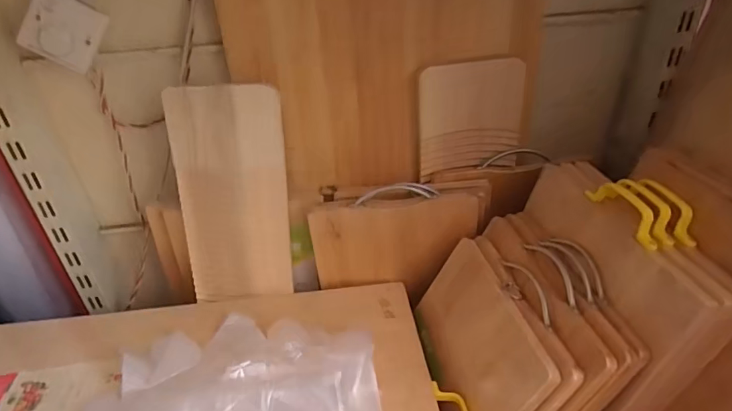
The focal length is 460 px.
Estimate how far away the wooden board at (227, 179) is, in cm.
69.3
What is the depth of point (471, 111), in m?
0.708
